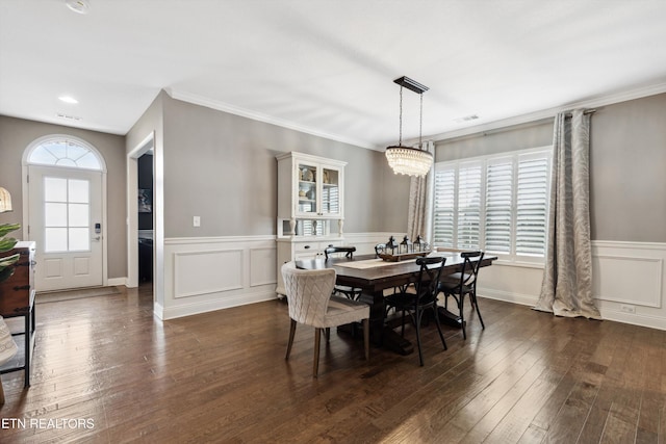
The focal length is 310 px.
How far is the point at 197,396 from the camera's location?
2.06m

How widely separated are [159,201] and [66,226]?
8.38 ft

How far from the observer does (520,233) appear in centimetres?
448

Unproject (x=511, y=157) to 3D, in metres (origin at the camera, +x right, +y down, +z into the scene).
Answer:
(2.66, -0.96, 4.59)

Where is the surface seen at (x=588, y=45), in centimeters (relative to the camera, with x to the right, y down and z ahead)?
(221, -153, 267)

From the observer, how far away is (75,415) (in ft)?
6.12

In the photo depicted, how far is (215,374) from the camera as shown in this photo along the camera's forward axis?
2357 mm

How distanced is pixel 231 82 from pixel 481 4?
8.28ft

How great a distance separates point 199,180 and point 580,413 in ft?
13.6

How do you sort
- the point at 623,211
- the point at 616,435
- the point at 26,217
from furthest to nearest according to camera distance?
the point at 26,217 > the point at 623,211 > the point at 616,435

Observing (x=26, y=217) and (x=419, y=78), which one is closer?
(x=419, y=78)

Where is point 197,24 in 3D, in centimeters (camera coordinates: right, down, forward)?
(-107, -155, 242)

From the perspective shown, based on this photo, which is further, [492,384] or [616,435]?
[492,384]

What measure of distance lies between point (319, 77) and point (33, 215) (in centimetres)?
484

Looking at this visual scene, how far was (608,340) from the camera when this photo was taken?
3.08 meters

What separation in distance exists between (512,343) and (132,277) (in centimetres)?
569

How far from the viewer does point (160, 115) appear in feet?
12.0

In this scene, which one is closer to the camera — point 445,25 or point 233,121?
point 445,25

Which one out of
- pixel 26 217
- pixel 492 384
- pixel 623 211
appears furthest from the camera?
pixel 26 217

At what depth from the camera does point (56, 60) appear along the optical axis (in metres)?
2.97

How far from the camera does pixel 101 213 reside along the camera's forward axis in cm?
527

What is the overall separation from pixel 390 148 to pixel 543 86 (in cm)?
191

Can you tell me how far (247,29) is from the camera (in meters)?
2.48
